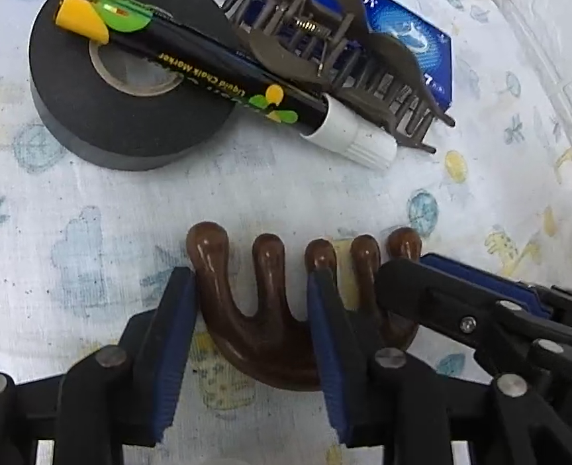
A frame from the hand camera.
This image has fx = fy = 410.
Prompt: What's the depth to the point at [367, 62] in metres?
Response: 0.140 m or so.

Prompt: Has the point at [89, 334] got more than 0.3 m of space between it and the camera?
Response: no

Prompt: Which is closer to the camera if you compare the point at [288, 348] and the point at [510, 0]?
Response: The point at [288, 348] is the nearer one.

